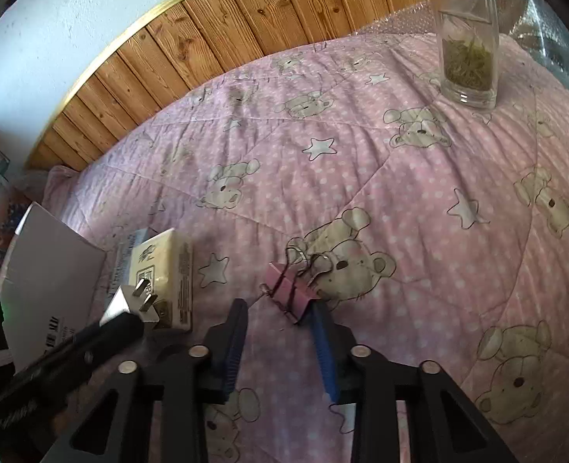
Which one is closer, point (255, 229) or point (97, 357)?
point (97, 357)

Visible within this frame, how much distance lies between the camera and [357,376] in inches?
2.65

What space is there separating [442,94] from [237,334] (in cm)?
27.8

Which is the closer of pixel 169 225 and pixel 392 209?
pixel 392 209

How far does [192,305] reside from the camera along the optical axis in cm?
15.4

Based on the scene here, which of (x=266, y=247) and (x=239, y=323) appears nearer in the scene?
(x=239, y=323)

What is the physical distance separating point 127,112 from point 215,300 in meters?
0.58

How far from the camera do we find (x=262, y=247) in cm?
15.9

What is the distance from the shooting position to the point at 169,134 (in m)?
0.34

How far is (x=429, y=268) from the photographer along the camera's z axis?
0.11 meters

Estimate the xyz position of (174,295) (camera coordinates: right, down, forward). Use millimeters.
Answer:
(-73, 42, 143)

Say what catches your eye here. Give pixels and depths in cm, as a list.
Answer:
- adapter (138, 295): 13.1 cm
- pink bear quilt (414, 197): 13.6 cm
- pink binder clip (292, 291): 12.2 cm

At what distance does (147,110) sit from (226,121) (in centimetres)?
35.4

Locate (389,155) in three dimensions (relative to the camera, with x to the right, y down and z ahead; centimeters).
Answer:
(7.8, -5.7, 16.0)

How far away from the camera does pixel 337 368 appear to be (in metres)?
0.07

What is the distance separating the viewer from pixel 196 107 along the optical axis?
372mm

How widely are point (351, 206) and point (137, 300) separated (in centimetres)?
15.1

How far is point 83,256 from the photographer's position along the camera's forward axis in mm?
202
